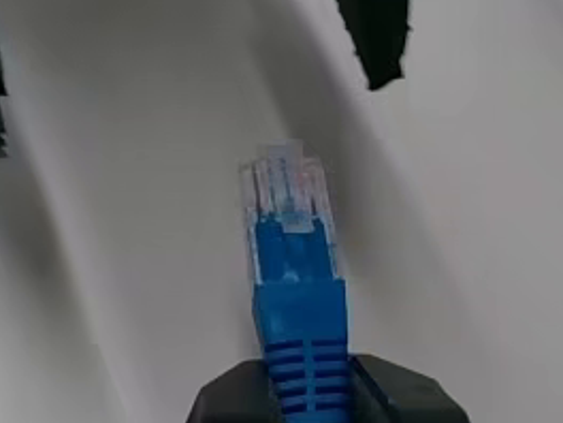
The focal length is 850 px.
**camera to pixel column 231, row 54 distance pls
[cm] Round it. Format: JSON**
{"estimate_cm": 18}

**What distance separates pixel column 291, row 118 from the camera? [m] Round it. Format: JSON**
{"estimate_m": 0.18}

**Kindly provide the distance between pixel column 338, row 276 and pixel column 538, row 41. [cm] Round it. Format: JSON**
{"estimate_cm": 14}

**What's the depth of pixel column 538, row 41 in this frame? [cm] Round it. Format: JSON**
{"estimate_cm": 22}

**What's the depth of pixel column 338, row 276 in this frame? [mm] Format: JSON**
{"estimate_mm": 104}

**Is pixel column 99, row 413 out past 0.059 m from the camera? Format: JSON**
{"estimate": true}

